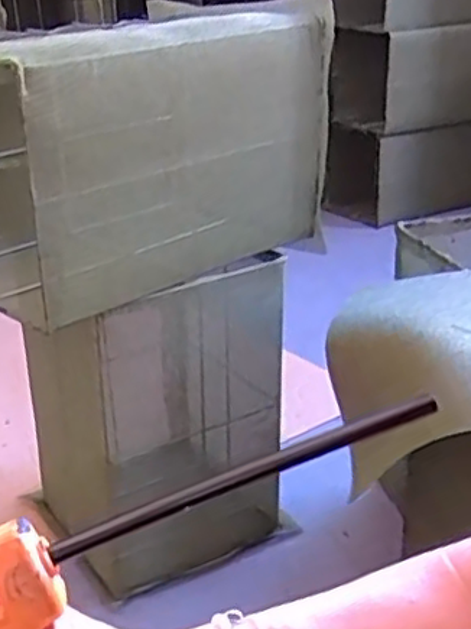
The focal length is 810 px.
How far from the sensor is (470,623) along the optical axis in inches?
16.88

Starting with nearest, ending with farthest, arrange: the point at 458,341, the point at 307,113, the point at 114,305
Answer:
the point at 458,341, the point at 114,305, the point at 307,113

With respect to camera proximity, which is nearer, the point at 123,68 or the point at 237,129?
the point at 123,68

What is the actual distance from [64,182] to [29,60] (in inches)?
4.63

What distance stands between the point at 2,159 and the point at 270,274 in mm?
373

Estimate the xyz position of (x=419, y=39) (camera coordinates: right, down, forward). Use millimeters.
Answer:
(486, -738, 2292)

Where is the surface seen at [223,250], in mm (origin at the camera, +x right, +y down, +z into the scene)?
(-18, -77, 1009)

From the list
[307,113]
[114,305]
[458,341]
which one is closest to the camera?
[458,341]

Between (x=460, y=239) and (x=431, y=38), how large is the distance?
1328 millimetres

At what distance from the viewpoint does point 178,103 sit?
0.84 metres

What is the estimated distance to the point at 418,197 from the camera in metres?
2.45

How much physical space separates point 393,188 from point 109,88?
1.72m

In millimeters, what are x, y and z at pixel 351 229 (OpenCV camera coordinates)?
(321, -239, 2370)

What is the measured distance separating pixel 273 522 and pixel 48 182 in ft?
2.06

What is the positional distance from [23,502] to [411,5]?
169.9 centimetres

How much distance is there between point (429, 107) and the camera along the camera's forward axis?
2.38 meters

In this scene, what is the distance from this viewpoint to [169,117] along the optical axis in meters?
0.84

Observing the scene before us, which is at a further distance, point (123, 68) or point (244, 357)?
point (244, 357)

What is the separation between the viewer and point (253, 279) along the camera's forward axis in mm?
1002

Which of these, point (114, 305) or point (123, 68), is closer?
point (123, 68)

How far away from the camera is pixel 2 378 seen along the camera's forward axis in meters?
1.52

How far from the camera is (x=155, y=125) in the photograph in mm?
831

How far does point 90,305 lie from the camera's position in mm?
852
